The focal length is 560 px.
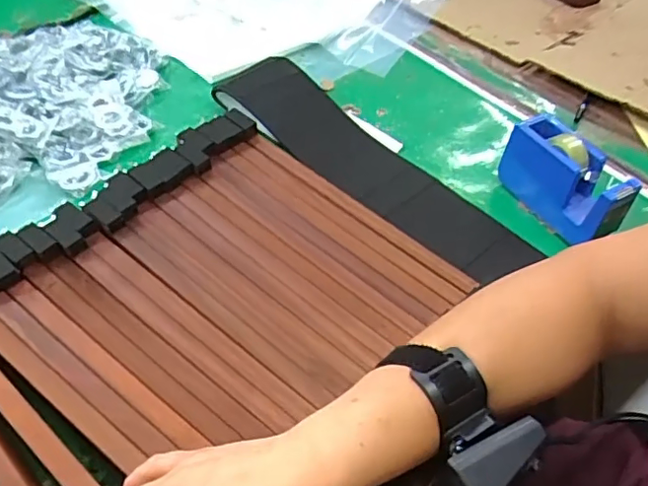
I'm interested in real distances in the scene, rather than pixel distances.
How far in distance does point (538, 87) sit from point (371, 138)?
247mm

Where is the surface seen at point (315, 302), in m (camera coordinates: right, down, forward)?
(-0.007, 0.048, 0.450)

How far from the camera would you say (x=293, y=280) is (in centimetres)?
46.1

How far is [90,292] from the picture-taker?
0.442 m

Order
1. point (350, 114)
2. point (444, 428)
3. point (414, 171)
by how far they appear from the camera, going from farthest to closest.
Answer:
point (350, 114) → point (414, 171) → point (444, 428)

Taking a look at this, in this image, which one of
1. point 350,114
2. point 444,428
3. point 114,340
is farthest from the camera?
point 350,114

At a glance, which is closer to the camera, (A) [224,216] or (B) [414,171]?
(A) [224,216]

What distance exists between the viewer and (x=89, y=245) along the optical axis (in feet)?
1.529

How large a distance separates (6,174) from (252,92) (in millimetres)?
276

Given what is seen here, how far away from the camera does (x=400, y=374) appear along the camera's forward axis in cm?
32.8

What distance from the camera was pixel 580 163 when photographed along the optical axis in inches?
20.90

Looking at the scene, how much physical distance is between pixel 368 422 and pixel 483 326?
95mm

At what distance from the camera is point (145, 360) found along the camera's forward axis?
0.412m

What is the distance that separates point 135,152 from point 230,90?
130mm

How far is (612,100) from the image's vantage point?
0.677m

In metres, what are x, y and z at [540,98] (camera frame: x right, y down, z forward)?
(0.274, -0.184, 0.698)

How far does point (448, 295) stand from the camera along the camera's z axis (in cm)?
45.2

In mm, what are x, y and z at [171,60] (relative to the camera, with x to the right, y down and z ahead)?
(-201, -241, 756)

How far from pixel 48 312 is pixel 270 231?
18.1 centimetres

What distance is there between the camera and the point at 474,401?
322 millimetres

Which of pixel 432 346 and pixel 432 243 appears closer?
pixel 432 346

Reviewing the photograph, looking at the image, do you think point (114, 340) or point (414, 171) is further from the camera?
point (414, 171)

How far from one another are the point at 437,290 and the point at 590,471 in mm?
257
